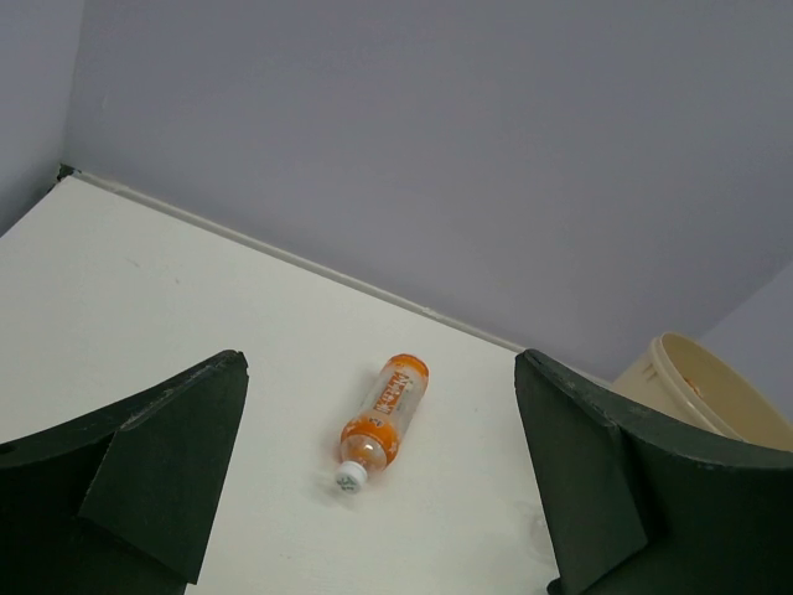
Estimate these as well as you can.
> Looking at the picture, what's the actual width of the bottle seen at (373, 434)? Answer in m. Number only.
0.054
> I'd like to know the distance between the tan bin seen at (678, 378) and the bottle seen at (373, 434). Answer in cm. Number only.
37.7
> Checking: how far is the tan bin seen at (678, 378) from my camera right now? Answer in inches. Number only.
23.1
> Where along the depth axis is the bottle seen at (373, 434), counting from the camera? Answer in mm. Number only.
518
